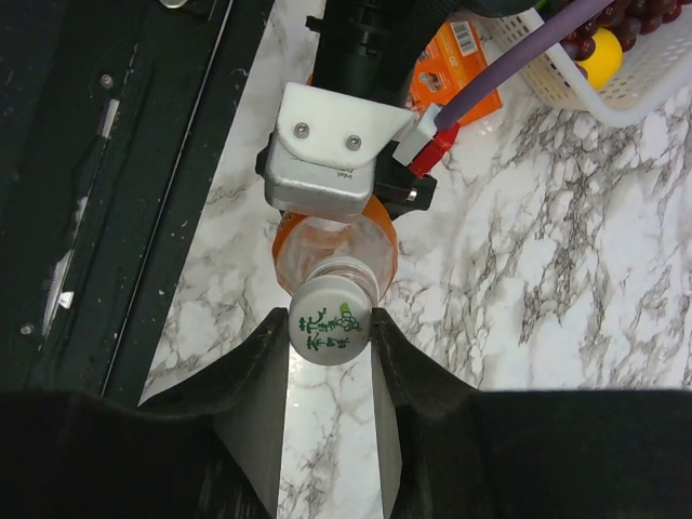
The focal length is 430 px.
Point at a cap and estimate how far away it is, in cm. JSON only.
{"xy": [330, 310], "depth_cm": 14.4}
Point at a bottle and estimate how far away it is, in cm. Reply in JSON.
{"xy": [337, 267], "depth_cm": 16.1}
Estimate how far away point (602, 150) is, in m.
0.488
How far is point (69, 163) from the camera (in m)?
0.385
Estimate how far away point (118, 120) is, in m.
0.390
